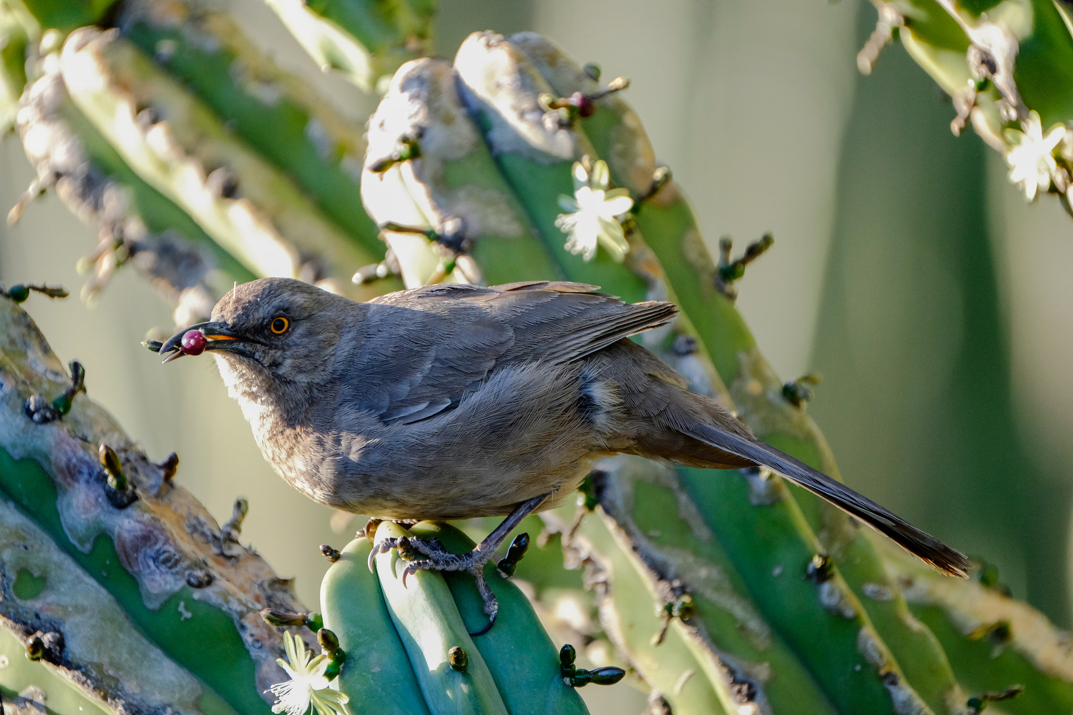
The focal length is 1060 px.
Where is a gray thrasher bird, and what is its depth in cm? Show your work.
Pixel: (475, 406)
Opposite edges: (160, 349), (965, 561)
Span in the image = sqrt((965 - 160)^2 + (561 - 349)^2) = 832 px
Actual span ≈ 26.0 cm
Distance = focal length * actual span / span in the image = 1060 * 26.0 / 832 = 33.1 cm
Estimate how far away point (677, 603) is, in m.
0.336
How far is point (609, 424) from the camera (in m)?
0.335
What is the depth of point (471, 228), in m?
0.354
